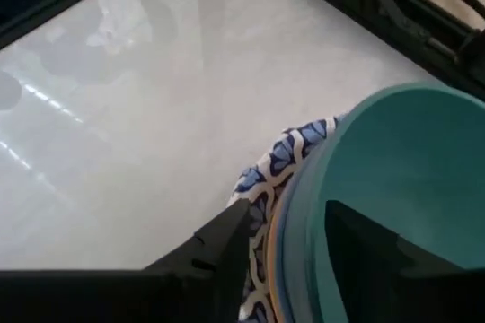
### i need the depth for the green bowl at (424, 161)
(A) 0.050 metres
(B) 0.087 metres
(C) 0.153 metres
(C)

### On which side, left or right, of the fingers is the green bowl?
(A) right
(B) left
(A)

